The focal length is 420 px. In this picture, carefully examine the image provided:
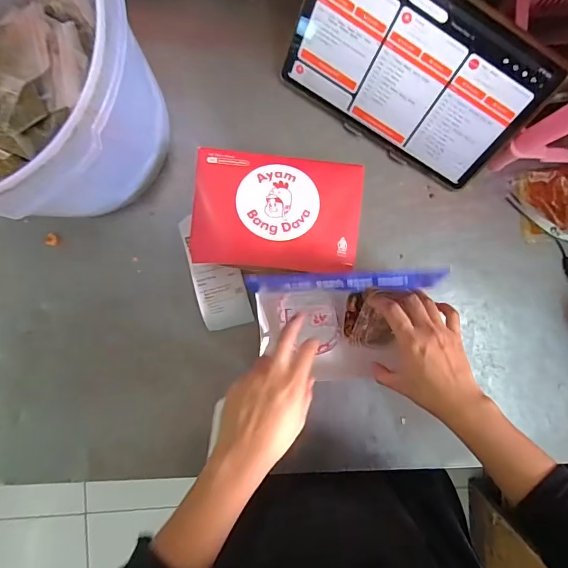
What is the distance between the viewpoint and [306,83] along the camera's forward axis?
1.578 feet

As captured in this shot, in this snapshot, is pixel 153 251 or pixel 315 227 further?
pixel 153 251

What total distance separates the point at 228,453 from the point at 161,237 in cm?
27.3

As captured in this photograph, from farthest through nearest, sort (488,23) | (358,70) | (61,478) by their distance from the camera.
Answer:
(61,478) → (358,70) → (488,23)

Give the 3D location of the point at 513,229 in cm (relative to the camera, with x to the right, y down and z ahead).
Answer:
(28.7, -6.7, 49.8)

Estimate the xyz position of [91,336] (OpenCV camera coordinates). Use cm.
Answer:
(-22.4, 6.3, 51.5)

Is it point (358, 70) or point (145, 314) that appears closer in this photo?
point (358, 70)

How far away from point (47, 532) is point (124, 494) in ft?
3.310

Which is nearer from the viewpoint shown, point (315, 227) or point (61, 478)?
point (315, 227)

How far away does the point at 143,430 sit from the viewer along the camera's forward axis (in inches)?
19.79

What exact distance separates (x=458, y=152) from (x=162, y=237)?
0.357 metres

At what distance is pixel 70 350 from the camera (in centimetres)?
51.6

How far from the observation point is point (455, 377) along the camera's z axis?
0.374 metres

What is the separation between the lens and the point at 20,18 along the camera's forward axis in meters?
0.436

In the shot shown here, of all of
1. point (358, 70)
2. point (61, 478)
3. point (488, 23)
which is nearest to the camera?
point (488, 23)

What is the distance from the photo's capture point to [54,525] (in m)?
2.035

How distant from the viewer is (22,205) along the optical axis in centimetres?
28.7

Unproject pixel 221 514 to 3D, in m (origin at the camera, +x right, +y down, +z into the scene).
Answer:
(-0.047, 0.179, 0.326)

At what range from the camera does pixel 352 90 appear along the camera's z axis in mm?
464

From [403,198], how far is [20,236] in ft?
1.457

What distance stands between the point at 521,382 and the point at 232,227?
0.401 metres

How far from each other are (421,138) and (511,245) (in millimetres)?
176

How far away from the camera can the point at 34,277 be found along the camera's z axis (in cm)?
51.2
